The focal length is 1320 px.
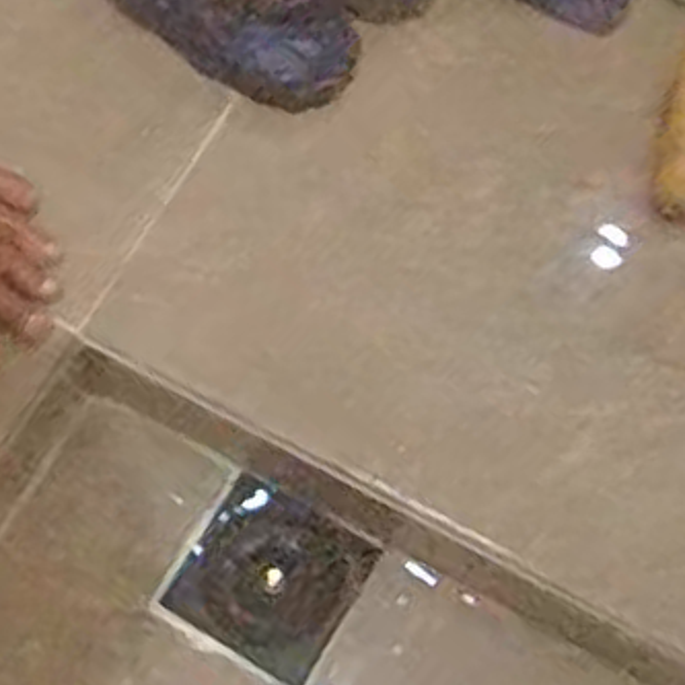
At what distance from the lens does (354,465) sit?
29.10 inches

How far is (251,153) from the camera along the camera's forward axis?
31.74 inches

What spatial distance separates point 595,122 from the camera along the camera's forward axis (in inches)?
31.72

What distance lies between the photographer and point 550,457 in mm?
751

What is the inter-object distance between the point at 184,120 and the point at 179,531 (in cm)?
25.0

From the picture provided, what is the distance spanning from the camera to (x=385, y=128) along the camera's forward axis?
815mm

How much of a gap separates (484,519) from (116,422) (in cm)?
23.1

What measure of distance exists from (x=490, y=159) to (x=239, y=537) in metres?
0.275

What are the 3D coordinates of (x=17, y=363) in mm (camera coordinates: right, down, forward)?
(-182, 12, 731)

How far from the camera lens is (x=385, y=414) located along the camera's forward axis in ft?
2.491

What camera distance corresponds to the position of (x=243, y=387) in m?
0.752

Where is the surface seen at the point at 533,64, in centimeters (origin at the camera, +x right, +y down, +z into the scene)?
(11.8, -17.2, 81.8)

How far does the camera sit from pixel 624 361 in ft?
2.519

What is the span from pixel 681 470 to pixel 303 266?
0.800 feet

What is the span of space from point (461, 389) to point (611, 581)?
0.133 m

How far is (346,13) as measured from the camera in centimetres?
78.4

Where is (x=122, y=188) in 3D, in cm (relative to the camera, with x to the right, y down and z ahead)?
(-13.3, -9.4, 79.0)

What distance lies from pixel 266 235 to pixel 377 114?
0.348ft
